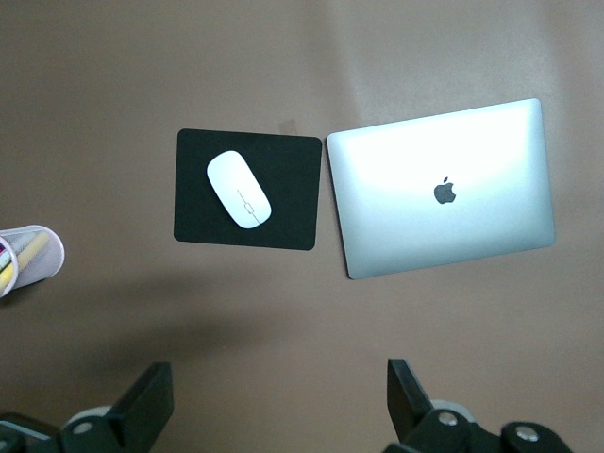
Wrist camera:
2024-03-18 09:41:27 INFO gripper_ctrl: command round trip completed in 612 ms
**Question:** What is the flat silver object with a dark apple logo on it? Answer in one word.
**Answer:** Laptop

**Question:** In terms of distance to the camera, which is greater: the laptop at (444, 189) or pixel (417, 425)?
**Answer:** laptop at (444, 189)

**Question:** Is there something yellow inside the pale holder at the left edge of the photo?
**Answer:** Yes, there is.

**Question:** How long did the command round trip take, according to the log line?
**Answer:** The command round trip took 612 ms.

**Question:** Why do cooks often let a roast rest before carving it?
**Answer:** Resting helps the meat hold on to its juices, so less runs out when it is cut.

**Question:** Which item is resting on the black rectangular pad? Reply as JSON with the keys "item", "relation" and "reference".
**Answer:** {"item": "white computer mouse", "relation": "on", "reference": "black mouse pad"}

